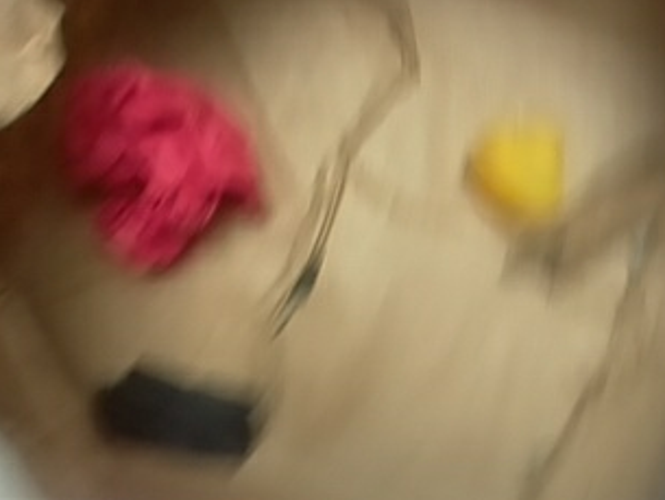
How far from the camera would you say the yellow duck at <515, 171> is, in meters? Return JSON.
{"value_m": 0.252}
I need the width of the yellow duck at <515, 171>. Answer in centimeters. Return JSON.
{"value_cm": 3.4}
